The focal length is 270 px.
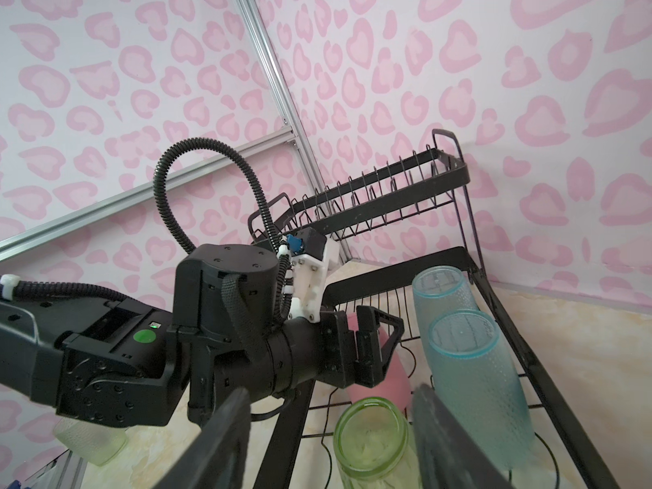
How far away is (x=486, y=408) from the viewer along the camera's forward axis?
22.1 cm

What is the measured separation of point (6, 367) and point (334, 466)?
0.299 m

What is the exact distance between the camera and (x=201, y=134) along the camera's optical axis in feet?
2.228

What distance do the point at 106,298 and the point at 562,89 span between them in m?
0.535

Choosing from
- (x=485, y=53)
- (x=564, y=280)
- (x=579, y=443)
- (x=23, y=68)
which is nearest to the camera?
(x=579, y=443)

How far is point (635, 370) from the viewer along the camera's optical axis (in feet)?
0.925

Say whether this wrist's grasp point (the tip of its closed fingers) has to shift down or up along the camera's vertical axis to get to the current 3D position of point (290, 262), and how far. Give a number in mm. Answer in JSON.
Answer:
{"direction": "up", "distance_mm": 34}

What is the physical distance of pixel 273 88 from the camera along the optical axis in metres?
0.752

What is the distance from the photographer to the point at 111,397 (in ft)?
0.617

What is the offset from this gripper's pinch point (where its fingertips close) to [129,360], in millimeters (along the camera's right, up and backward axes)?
(-136, -24, -96)

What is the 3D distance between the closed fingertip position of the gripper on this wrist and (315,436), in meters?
0.305

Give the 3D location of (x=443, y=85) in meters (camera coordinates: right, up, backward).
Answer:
(0.189, 0.239, -0.439)

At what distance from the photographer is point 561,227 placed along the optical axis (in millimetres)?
394

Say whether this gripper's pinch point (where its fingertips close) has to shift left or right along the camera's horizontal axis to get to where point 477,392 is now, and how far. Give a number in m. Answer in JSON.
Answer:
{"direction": "right", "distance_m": 0.123}

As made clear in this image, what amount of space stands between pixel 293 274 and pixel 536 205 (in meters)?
0.382

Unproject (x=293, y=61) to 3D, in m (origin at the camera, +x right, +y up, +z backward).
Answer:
(-0.083, 0.432, -0.693)

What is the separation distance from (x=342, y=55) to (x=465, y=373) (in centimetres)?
58.6

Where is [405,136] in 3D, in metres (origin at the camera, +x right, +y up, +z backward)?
(0.156, 0.198, -0.535)

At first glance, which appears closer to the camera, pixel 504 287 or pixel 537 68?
pixel 537 68

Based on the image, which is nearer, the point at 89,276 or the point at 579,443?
the point at 579,443

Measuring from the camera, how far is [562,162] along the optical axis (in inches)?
14.24

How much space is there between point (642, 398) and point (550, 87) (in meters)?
0.334

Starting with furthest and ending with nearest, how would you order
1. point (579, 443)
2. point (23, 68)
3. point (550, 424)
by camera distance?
1. point (23, 68)
2. point (550, 424)
3. point (579, 443)

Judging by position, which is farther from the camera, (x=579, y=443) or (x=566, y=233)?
(x=566, y=233)

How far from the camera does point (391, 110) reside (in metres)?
0.534

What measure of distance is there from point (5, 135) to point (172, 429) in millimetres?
593

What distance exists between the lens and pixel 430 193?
0.930ft
